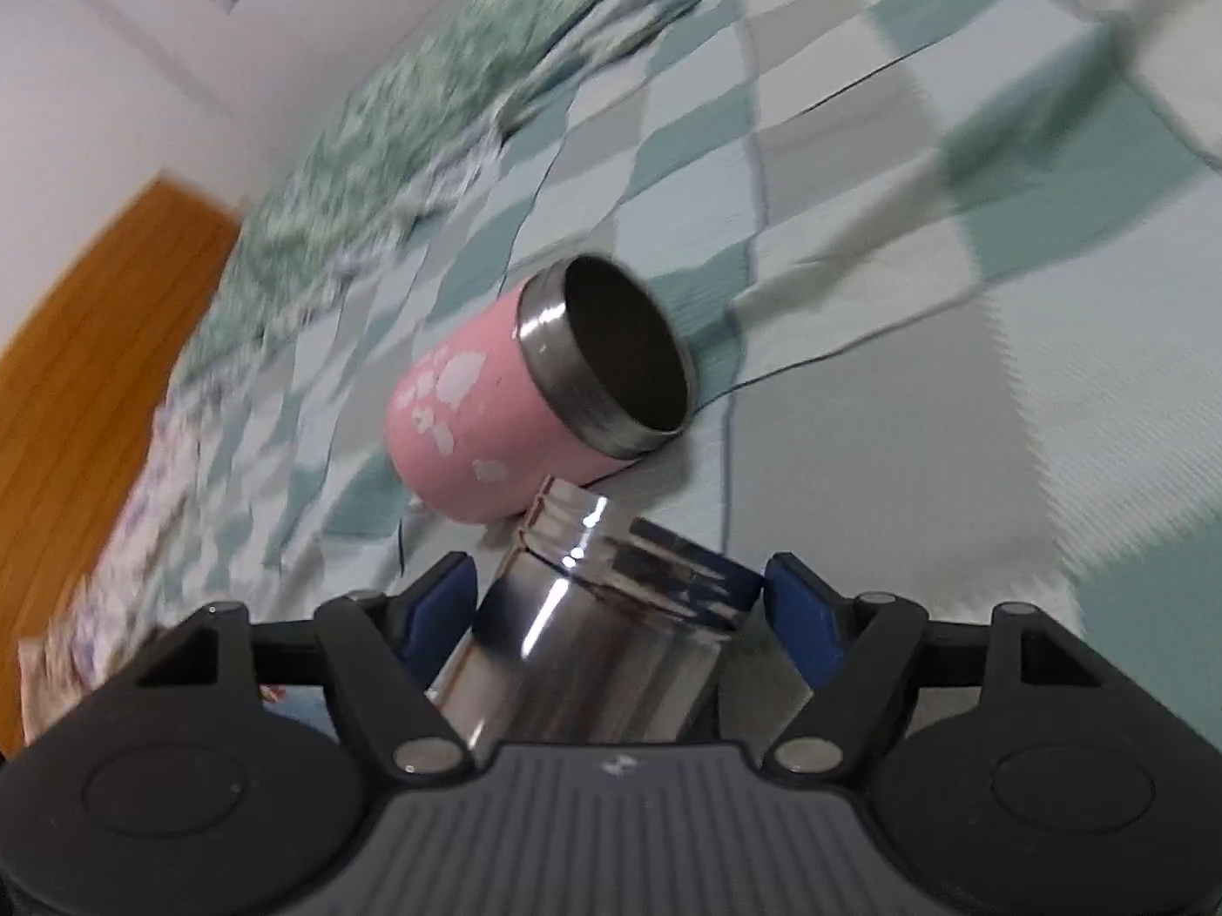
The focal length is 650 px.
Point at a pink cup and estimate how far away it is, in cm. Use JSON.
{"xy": [569, 379], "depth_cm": 20.4}
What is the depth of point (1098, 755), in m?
0.047
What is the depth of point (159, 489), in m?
0.946
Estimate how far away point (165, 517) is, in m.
0.919
